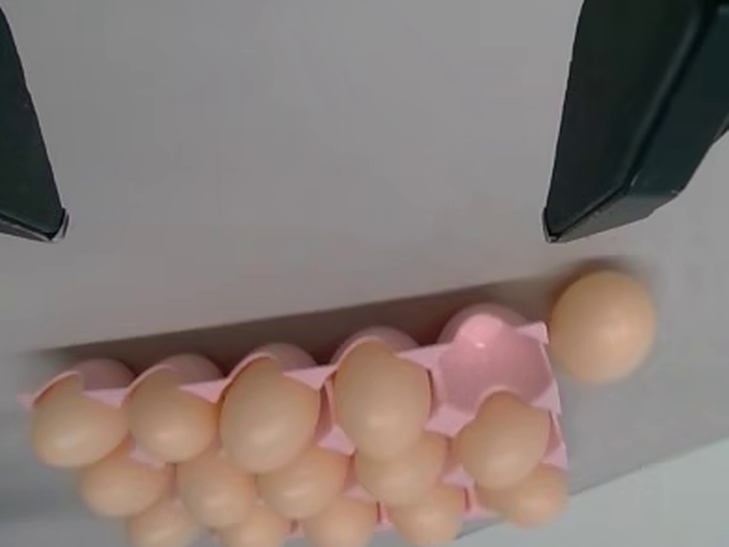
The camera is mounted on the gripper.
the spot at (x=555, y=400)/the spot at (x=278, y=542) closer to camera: the spot at (x=555, y=400)
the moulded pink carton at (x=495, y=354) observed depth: 297 mm
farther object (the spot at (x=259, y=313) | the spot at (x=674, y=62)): the spot at (x=259, y=313)
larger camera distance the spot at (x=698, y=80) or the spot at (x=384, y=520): the spot at (x=384, y=520)
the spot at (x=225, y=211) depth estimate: 270 mm
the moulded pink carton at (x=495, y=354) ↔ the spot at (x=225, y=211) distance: 122 mm
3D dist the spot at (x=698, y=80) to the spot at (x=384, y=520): 339 mm
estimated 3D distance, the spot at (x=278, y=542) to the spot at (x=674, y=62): 351 mm
